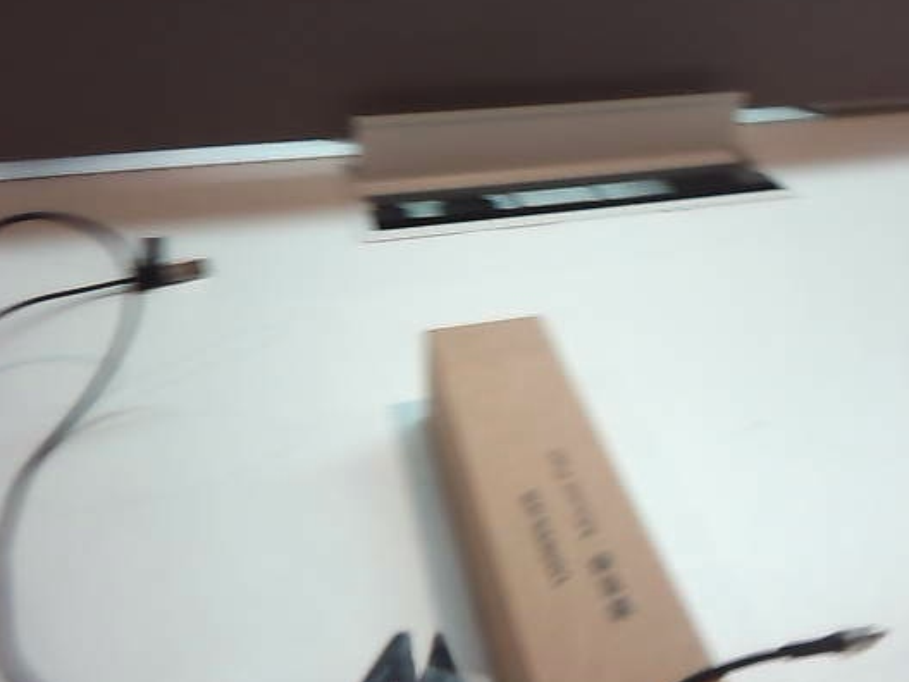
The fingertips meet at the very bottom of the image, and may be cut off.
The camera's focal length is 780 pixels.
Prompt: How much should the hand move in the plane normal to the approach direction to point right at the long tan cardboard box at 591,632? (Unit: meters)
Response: Right 0.042 meters, then down 0.146 meters.

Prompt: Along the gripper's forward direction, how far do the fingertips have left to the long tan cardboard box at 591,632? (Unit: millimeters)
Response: Approximately 133 millimeters.

